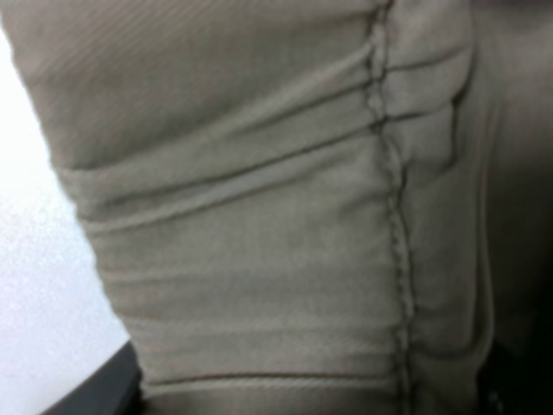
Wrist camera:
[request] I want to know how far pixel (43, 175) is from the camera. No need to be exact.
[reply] approximately 10 centimeters
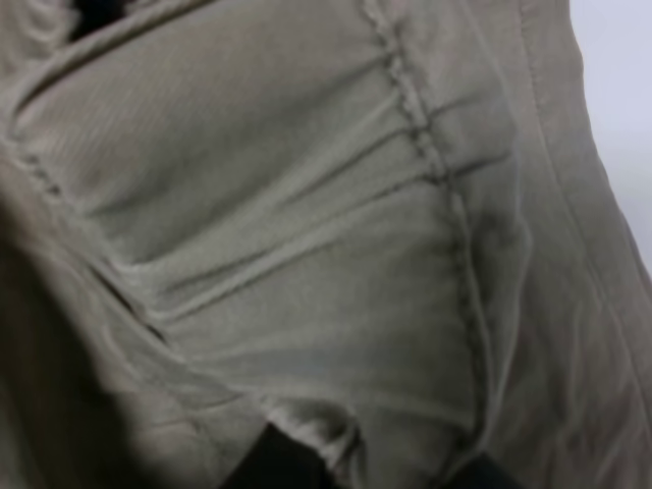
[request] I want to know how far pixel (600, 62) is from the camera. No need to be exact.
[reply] approximately 25 centimeters
